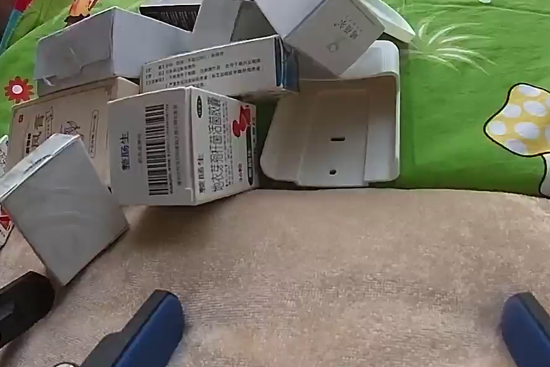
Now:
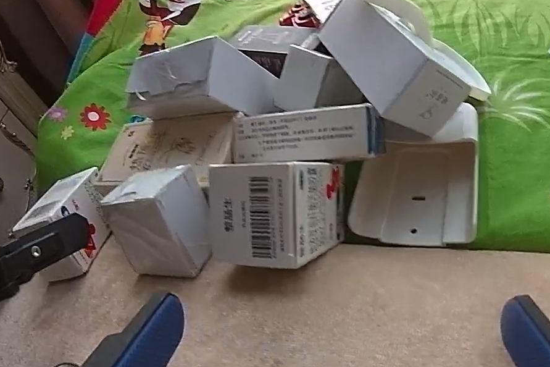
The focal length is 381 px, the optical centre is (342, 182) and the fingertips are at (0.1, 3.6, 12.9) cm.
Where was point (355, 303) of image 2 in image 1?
[262, 245]
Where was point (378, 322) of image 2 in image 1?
[286, 263]
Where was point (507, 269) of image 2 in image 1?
[436, 205]
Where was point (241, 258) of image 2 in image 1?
[138, 198]
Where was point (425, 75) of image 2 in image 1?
[334, 2]
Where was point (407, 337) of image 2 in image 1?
[320, 279]
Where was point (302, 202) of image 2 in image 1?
[201, 131]
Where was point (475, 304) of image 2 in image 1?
[399, 241]
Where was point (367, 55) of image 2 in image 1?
out of view
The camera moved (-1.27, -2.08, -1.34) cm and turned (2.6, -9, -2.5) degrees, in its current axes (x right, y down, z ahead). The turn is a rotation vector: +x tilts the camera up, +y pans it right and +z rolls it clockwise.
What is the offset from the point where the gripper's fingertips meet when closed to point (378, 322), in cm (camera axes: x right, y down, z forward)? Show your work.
In image 1: (286, 263)
Lens distortion: too large to triangulate
Depth ≈ 12.5 cm
Right of the camera ≈ 1.2 cm
Down from the camera ≈ 4.8 cm
Offset = (right, down, depth) - fingertips = (1.2, 4.8, 12.5) - (0.1, 3.6, 12.9) = (1.1, 1.2, -0.4) cm
Between the fingers? maybe
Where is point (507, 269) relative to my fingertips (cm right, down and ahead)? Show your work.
In image 1: (436, 205)
Lens distortion: too large to triangulate
Depth ≈ 15.3 cm
Right of the camera ≈ 7.2 cm
Down from the camera ≈ 3.8 cm
Offset = (right, down, depth) - fingertips = (7.2, 3.8, 15.3) - (0.1, 3.6, 12.9) = (7.1, 0.2, 2.4) cm
Between the fingers? no
